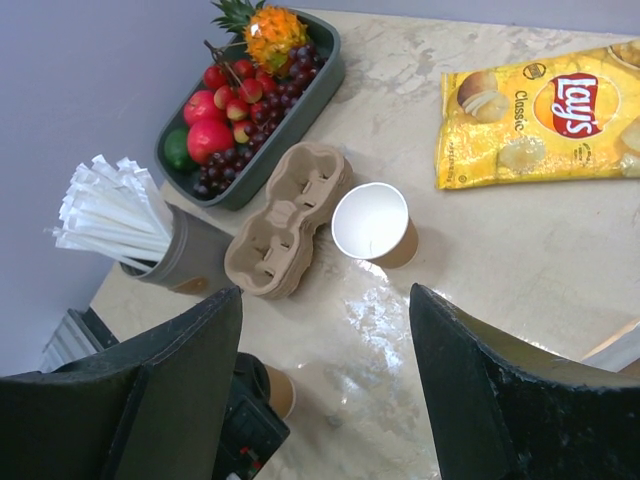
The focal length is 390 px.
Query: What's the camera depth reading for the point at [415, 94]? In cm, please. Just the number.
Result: 56.0
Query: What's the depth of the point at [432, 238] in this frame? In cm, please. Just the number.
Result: 47.8
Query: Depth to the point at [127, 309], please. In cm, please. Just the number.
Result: 70.0
